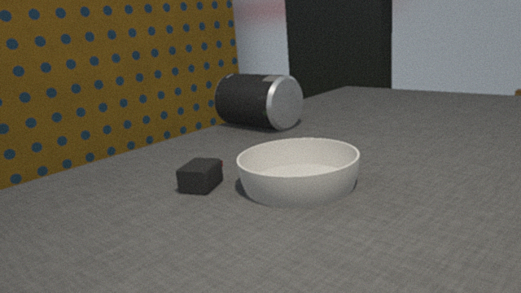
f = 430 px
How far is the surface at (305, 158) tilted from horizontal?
76 deg
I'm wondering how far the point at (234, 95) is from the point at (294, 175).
21.5cm
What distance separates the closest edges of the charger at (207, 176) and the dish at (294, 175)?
2.1cm
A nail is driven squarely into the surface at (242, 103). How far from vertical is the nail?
85 deg
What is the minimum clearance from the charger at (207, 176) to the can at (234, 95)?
13.9cm
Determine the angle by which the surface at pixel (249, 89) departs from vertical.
38 deg
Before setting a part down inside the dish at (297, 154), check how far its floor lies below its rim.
2.6cm
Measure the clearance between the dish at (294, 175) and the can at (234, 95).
12.0cm
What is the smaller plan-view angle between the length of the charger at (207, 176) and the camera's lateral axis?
71 deg
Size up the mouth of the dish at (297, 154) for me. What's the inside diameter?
10.5cm
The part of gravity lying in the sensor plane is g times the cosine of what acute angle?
17 deg
